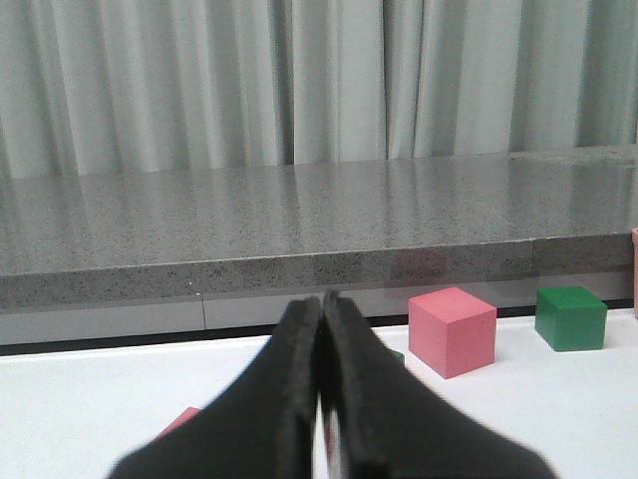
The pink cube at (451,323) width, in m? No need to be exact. Just about 0.08 metres.
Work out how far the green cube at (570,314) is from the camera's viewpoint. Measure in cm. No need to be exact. 49 centimetres or so.
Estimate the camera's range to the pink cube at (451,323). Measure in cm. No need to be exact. Roughly 45 centimetres.
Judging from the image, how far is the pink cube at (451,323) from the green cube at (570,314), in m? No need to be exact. Best guess: 0.13 metres.
